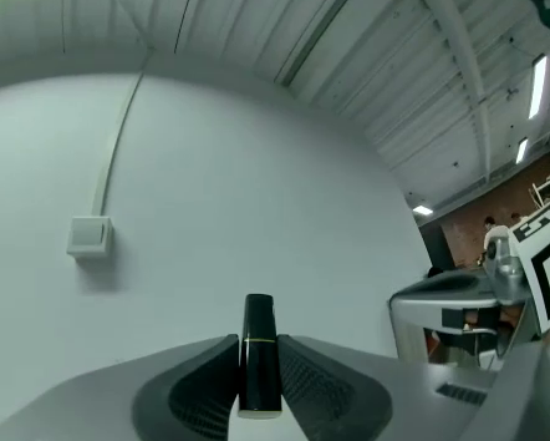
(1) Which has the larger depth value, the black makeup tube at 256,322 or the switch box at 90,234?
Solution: the switch box
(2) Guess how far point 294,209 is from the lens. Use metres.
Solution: 0.664 metres
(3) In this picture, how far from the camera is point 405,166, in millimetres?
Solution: 2606 millimetres
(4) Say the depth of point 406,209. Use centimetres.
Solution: 138.6 centimetres
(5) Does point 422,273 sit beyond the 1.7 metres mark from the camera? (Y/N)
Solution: N
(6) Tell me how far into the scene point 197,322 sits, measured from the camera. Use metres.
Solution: 0.344 metres
